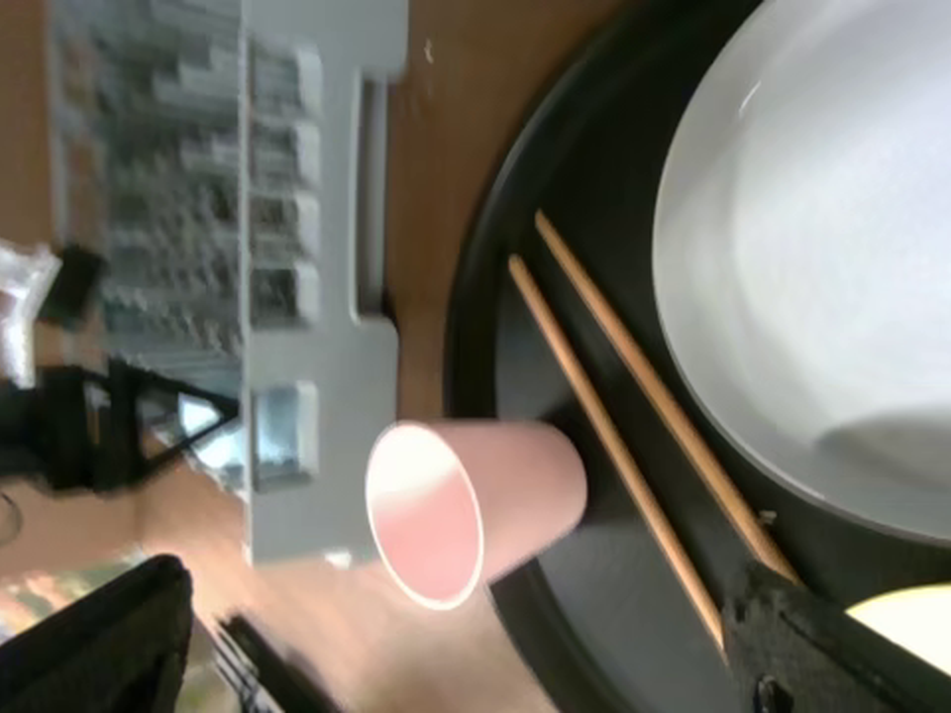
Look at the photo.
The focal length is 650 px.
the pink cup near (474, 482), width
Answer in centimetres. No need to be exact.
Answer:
Close to 7cm.
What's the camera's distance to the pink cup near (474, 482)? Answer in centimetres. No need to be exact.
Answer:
I'd say 25cm.
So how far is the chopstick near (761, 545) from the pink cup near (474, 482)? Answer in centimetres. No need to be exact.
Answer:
Best guess: 11cm.
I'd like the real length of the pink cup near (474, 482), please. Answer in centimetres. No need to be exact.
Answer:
About 10cm.
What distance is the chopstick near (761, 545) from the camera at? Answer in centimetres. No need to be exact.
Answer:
The chopstick near (761, 545) sits about 25cm away.
